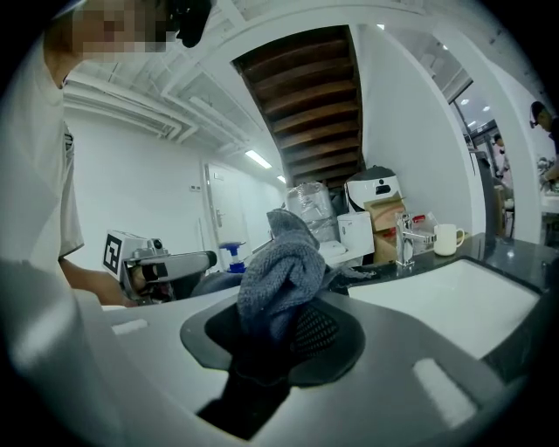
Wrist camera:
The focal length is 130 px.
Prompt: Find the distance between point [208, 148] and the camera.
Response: About 216.6 cm.

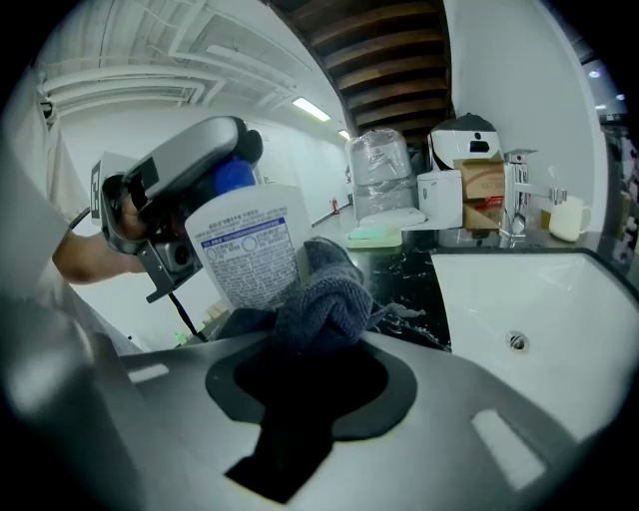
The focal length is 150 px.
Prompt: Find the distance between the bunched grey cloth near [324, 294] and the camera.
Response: About 7.6 cm.

